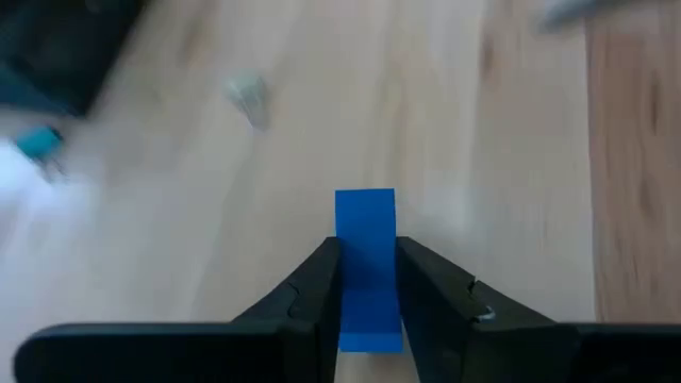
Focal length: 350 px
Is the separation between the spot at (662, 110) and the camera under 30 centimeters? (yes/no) Yes
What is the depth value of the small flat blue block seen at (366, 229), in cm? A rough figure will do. 11 centimeters
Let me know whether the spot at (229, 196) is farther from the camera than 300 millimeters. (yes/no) No
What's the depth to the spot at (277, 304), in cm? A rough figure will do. 6 centimeters
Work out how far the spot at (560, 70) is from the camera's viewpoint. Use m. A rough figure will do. 0.14 meters
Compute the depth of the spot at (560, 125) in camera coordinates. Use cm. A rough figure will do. 14 centimeters
